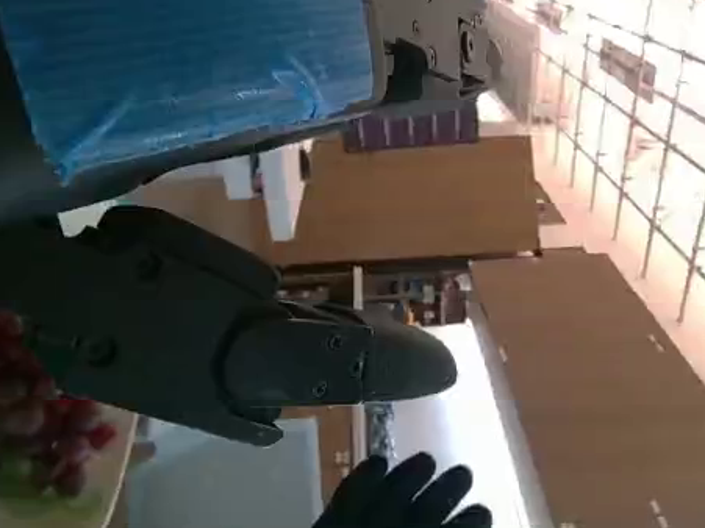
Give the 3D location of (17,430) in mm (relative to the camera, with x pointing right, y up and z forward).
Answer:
(-180, -90, 343)

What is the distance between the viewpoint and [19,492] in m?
0.35

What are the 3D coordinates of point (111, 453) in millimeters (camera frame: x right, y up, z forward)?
(-159, -126, 418)

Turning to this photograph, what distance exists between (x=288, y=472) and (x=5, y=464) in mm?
839

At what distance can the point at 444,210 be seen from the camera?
151.74 inches

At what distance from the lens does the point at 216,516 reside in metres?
1.15

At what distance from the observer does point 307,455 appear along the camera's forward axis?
3.725 feet

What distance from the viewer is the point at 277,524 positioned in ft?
3.74

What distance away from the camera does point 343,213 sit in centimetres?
386.9

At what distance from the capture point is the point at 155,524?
1167mm

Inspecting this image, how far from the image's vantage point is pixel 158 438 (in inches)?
46.27

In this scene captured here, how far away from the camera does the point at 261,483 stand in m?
1.14

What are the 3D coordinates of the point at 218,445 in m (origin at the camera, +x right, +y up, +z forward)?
(-0.247, -0.337, 1.155)
